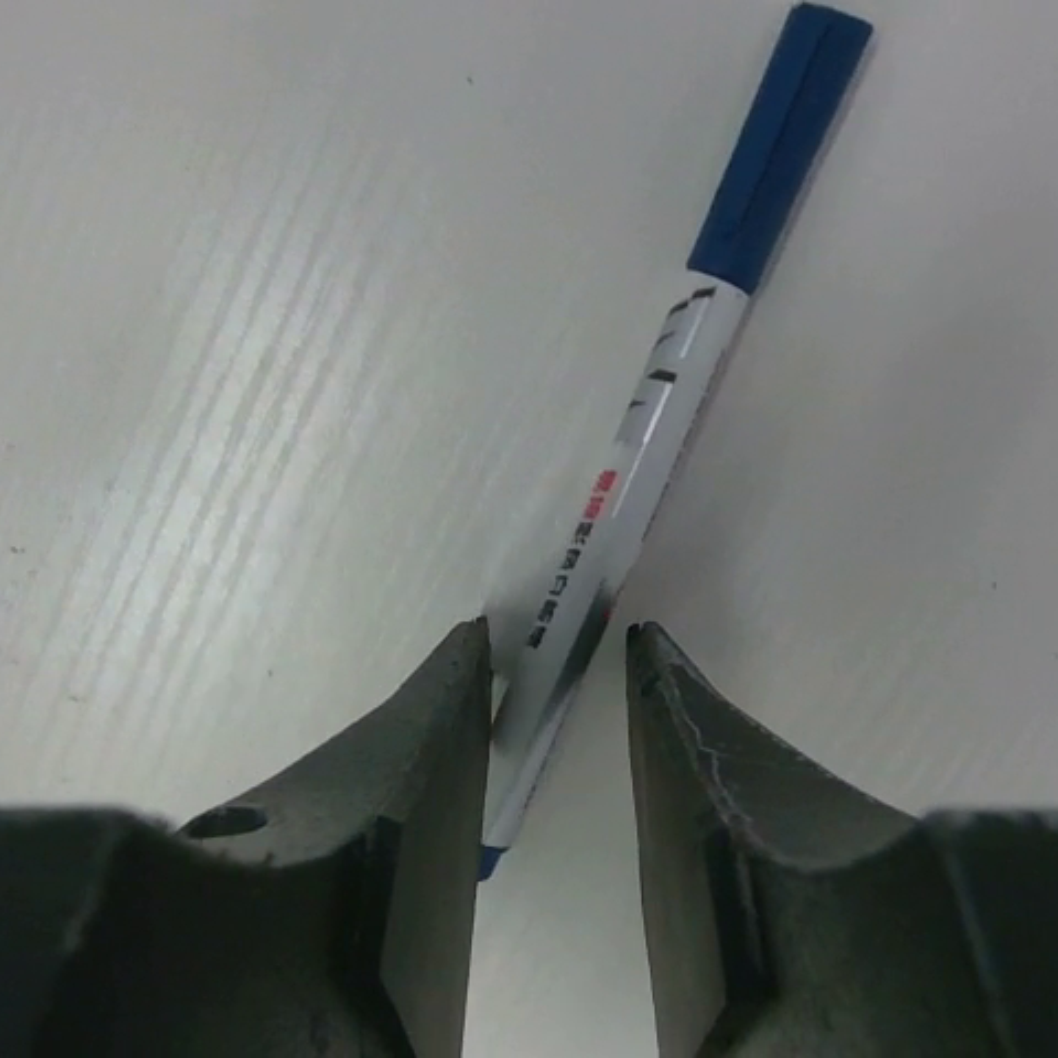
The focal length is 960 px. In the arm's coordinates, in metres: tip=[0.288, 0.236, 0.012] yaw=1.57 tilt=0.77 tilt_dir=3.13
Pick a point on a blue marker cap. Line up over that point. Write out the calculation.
Blue marker cap: at (770, 133)
Spot straight below the gripper: (558, 639)
Gap right in the picture: about 0.031 m
Gap up in the picture: about 0.074 m
Picture right, in the arm's axes = (cos(yaw), sin(yaw)) = (cos(1.57), sin(1.57)) = (0.001, 1.000)
Picture up, in the arm's axes = (-sin(yaw), cos(yaw)) = (-1.000, 0.001)
Move = gap right * picture right + gap up * picture up = 0.031 * (0.001, 1.000) + 0.074 * (-1.000, 0.001) = (-0.074, 0.031) m
Target = tip + move = (0.288, 0.236) + (-0.074, 0.031) = (0.214, 0.267) m
Distance to move = sqrt((-0.074)^2 + 0.031^2) = 0.080 m
Already lined up (within 0.02 m)? 0.080 >= 0.02, so no
